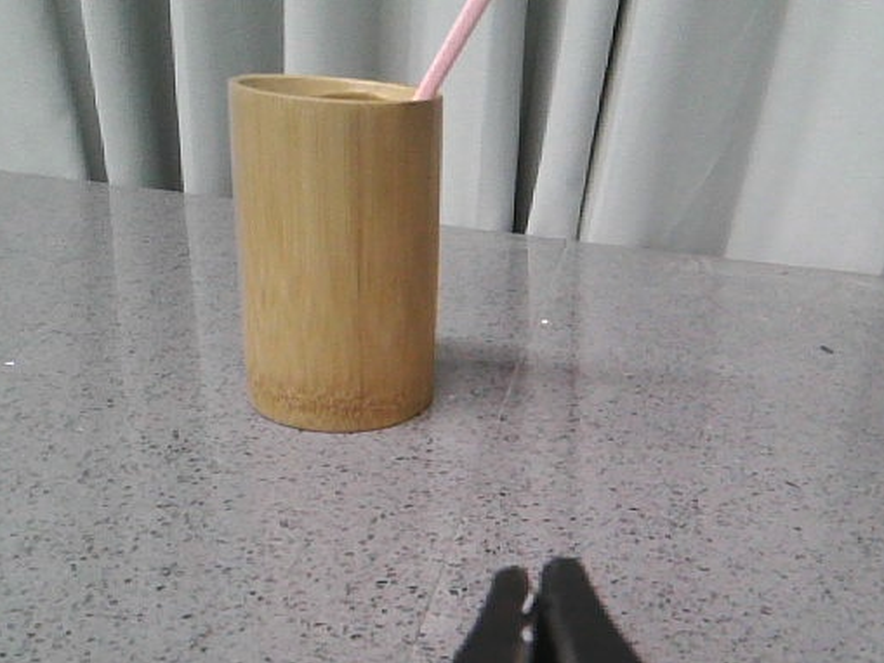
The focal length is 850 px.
Aiming the tool tip at the holder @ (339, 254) without moving forward requires 7 centimeters to the left and 1 centimeter up.
The chopstick sits 25 centimeters from the gripper's fingertips.
Along the gripper's pointing direction, the holder lies ahead of the fingertips by 21 centimeters.
